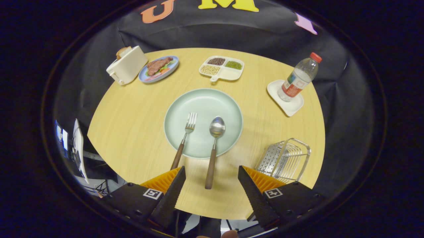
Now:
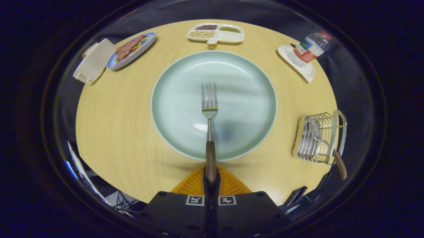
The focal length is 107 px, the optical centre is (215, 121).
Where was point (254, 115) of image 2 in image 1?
[224, 138]
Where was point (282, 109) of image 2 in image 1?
[250, 137]
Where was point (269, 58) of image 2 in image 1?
[257, 95]
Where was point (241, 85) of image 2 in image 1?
[222, 116]
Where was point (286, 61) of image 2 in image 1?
[272, 97]
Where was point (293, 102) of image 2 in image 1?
[265, 133]
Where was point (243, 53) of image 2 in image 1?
[235, 90]
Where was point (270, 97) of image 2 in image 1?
[239, 126]
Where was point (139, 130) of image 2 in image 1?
[151, 131]
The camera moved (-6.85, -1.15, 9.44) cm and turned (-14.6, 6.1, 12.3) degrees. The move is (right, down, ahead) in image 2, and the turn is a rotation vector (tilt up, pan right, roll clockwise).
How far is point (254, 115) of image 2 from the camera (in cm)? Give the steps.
Same point in image 1: (224, 138)
Lens distortion: small
Corrected for the turn = (224, 138) rotated by (14.6, -6.1, -12.3) degrees = (213, 110)
Disparity in x = 213 - 254 = -41 px
Pixels from centre = 213 - 215 = -2 px
Depth = (focal length · move right - pixels from centre · move ahead) / disparity = (107 · (-6.85) - (-2) · 9.44) / (-41) = (-732.95 - (-18.88)) / (-41) = -714.07 / (-41) = 17.4 cm
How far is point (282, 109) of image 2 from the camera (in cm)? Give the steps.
Same point in image 1: (250, 137)
Lens distortion: too large to triangulate
Depth ≈ 18.0 cm
